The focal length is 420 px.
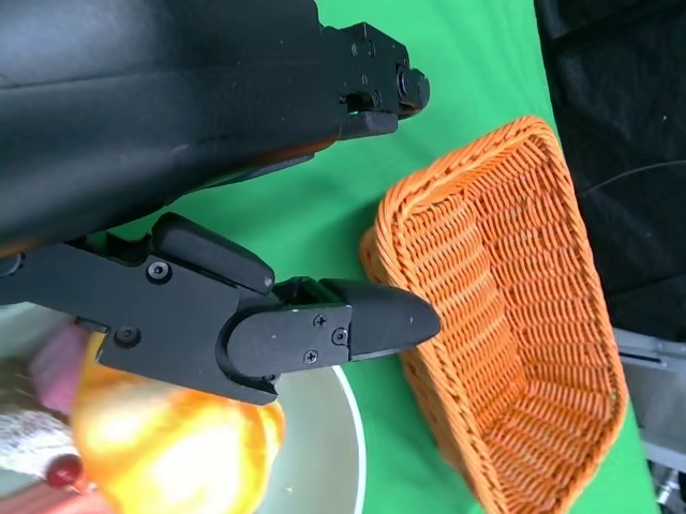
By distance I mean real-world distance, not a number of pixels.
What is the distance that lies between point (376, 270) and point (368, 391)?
98 millimetres

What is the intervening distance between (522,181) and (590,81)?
1.560 ft

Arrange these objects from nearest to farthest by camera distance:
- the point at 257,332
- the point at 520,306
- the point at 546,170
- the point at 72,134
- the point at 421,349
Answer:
1. the point at 72,134
2. the point at 257,332
3. the point at 421,349
4. the point at 546,170
5. the point at 520,306

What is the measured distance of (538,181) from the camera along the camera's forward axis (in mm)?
337

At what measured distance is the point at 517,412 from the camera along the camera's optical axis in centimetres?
39.4

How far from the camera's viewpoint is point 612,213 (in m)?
0.753

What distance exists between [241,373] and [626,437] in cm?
60.6

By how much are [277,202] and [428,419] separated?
219 millimetres

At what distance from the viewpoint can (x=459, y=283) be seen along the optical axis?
36.3cm

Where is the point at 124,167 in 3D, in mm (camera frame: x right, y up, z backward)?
(-34, 14, -63)

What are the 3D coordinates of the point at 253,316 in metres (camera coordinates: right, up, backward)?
(-0.023, -0.014, -0.099)

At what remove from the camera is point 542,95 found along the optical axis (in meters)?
0.443

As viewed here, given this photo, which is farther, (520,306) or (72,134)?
(520,306)

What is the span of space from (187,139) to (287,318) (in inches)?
1.98

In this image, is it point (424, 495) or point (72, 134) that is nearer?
point (72, 134)

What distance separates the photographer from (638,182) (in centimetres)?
69.6

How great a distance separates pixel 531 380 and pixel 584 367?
5.2 centimetres

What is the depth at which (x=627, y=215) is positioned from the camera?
28.86 inches

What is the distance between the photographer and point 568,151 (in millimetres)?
754

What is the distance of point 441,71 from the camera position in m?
0.369

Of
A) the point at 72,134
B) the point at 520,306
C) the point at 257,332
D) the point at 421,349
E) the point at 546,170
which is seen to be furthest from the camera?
the point at 520,306

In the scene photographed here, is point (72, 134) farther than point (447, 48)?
No

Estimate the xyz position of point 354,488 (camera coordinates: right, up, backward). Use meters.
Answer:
(0.002, -0.119, -0.215)
